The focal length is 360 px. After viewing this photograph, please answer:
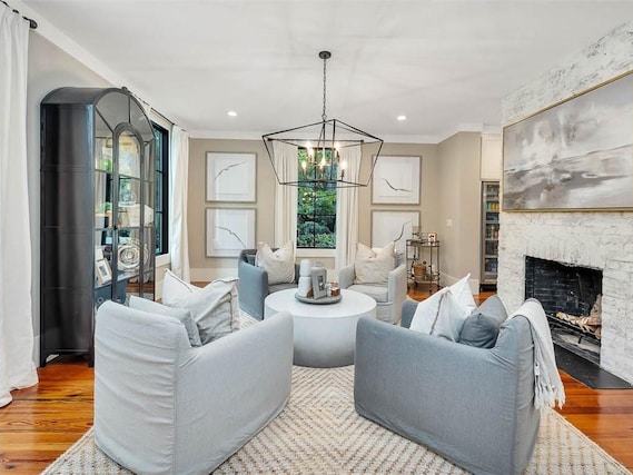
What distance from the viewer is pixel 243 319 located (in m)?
4.05

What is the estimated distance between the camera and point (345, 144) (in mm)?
6256

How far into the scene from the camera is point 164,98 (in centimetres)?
449

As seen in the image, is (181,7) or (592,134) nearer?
(181,7)

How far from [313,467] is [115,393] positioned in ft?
3.23

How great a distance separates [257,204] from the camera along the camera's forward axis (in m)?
6.36

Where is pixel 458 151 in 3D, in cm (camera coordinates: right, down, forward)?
(219, -132, 562)

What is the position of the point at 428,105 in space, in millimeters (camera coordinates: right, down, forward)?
(1423, -1679, 4622)

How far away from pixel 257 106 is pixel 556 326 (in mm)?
4300

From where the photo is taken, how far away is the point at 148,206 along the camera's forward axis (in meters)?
3.72

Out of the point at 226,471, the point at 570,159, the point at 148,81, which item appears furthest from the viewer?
the point at 148,81

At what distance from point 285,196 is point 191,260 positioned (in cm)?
200

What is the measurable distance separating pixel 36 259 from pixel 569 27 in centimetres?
440

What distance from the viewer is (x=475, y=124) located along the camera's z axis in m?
5.48

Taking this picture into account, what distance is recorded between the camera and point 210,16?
2.62 metres

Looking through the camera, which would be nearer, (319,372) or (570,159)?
(319,372)

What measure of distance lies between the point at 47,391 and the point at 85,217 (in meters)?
1.23

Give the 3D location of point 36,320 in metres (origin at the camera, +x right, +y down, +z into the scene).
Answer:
(-2.10, 0.62, 2.69)

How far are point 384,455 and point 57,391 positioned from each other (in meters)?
2.16

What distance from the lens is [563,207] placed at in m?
3.28

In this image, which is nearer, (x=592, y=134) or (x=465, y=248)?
(x=592, y=134)

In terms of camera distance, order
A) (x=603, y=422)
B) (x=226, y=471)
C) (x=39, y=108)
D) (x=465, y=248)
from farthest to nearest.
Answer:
(x=465, y=248) → (x=39, y=108) → (x=603, y=422) → (x=226, y=471)

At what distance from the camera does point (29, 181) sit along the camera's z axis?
8.61 ft
